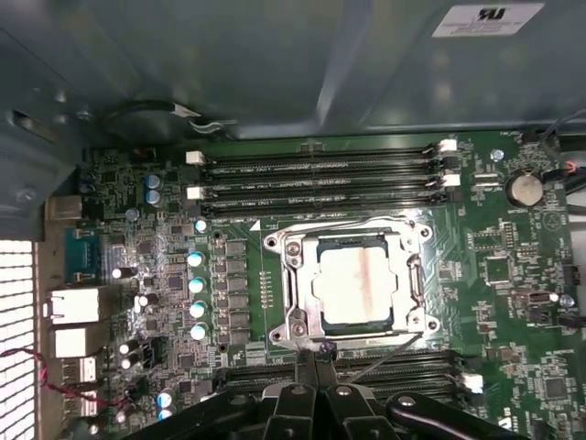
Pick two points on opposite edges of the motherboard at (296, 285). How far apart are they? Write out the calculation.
Physical size: about 30.5 cm
Edges: (70, 285), (576, 285)
Apparent size = 576 - 70 = 506 px
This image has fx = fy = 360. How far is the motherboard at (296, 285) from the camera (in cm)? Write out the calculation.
Depth = focal length * physical size / apparent size = 360 * 30.5 / 506 = 21.7 cm
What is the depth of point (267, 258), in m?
0.220
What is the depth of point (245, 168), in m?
0.223
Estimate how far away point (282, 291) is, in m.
0.218
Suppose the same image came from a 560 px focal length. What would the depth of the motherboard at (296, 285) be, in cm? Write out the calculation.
Depth = focal length * physical size / apparent size = 560 * 30.5 / 506 = 33.8 cm
